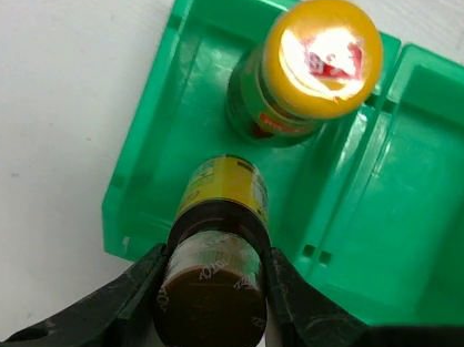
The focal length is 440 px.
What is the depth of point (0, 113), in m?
0.30
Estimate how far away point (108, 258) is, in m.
0.32
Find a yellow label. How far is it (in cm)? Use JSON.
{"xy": [228, 177], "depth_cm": 16.4}
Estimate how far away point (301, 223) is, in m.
0.26
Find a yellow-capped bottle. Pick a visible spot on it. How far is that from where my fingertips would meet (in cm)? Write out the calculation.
Where the fingertips would meet: pixel (217, 256), depth ~ 14.9 cm
Yellow-capped bottle: pixel (316, 64), depth ~ 11.8 cm
Forward = object depth - fingertip depth = 11.8 - 14.9 = -3.1 cm
Right of the fingertips ~ 2.8 cm
Down from the fingertips ~ -5.5 cm
Total distance = sqrt(forward**2 + right**2 + down**2) = sqrt((-3.1)**2 + 2.8**2 + (-5.5)**2) = 6.9 cm
